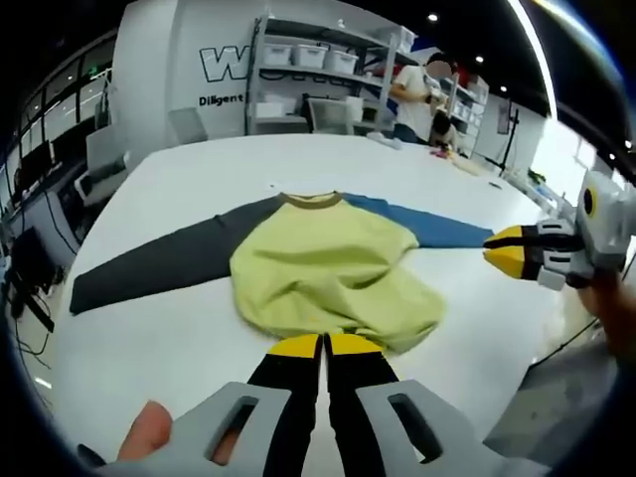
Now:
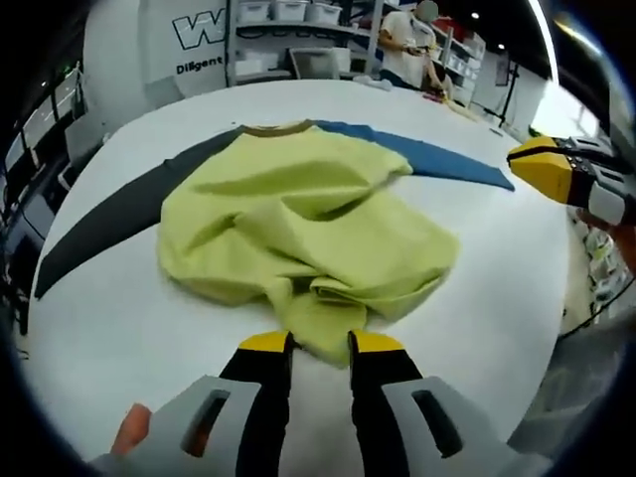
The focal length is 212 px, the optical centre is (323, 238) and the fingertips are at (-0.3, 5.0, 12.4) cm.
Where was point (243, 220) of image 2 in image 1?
[304, 286]
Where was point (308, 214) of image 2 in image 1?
[349, 284]
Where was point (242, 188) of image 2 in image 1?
[296, 258]
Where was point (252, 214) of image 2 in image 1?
[310, 282]
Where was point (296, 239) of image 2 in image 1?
[344, 303]
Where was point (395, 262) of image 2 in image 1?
[404, 318]
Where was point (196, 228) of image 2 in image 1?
[268, 290]
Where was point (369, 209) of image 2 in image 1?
[389, 281]
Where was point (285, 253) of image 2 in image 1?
[337, 312]
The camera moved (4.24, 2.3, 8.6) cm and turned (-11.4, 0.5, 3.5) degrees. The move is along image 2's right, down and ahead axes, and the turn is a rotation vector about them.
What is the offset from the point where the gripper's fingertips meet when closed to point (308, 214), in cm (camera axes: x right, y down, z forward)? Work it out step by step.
In image 1: (349, 284)
Lens distortion: small
With the camera's turn undone = (349, 284) rotated by (11.4, -0.5, -3.5) degrees = (348, 240)
Shift in x = 348 - 308 = 40 px
Pixels from centre = 348 - 323 = 25 px
Depth = (focal length × move right - pixels from centre × move ahead) / shift = (212 × 4.24 - 25 × 8.6) / 40 = (898.88 - 215) / 40 = 683.88 / 40 = 17.1 cm
Right of the camera = (x - centre x) × depth / focal length = (308 - 323) × 17.1 / 212 = -1.2 cm
Down from the camera = (y - centre y) × depth / focal length = (214 - 238) × 17.1 / 212 = -1.9 cm
From the fingertips = (right, down, depth) - fingertips = (-1.2, -1.9, 17.1) - (-0.3, 5.0, 12.4) = (-0.9, -6.9, 4.7) cm
Is that point where the fingertips would close? no
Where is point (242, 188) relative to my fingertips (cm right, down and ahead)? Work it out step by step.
In image 1: (296, 258)
Lens distortion: too large to triangulate
Depth ≈ 19.2 cm
Right of the camera ≈ -7.8 cm
Down from the camera ≈ -4.9 cm
From the fingertips = (right, down, depth) - fingertips = (-7.8, -4.9, 19.2) - (-0.3, 5.0, 12.4) = (-7.5, -9.9, 6.8) cm
Is that point where the fingertips would close? no
